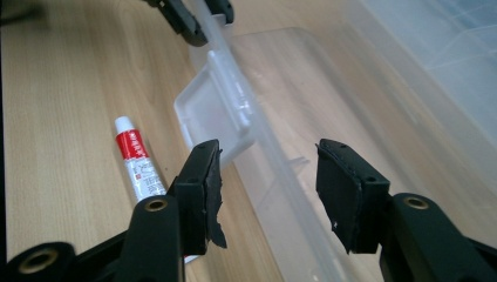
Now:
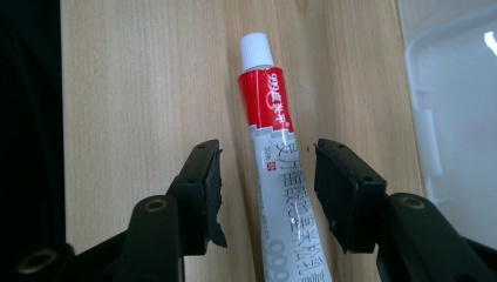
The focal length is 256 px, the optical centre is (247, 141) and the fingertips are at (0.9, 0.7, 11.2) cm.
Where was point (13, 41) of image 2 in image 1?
out of view
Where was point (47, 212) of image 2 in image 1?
out of view
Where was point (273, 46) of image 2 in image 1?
[138, 123]
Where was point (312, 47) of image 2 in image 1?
[160, 119]
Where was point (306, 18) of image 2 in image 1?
[155, 106]
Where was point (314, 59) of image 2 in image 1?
[162, 124]
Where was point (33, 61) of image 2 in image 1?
out of view
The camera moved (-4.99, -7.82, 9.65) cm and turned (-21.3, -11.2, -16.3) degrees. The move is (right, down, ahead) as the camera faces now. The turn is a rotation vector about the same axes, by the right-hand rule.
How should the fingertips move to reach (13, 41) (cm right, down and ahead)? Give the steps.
Same point in image 1: out of view, so can't triangulate
Estimated depth ≈ 16.4 cm
Right of the camera = (x - centre x) * depth / focal length = (13 - 247) * 16.4 / 256 = -15.0 cm
Down from the camera = (y - centre y) * depth / focal length = (41 - 141) * 16.4 / 256 = -6.4 cm
Offset = (right, down, depth) - fingertips = (-15.0, -6.4, 16.4) - (0.9, 0.7, 11.2) = (-15.9, -7.1, 5.2) cm
Would closing now pinch that exact spot? no
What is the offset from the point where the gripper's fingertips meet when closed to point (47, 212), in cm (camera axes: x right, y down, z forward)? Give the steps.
Same point in image 1: out of view, so can't triangulate
Estimated depth ≈ 15.0 cm
Right of the camera ≈ -11.9 cm
Down from the camera ≈ 4.2 cm
Offset = (right, down, depth) - fingertips = (-11.9, 4.2, 15.0) - (0.9, 0.7, 11.2) = (-12.8, 3.5, 3.8) cm
Would closing now pinch that exact spot? no
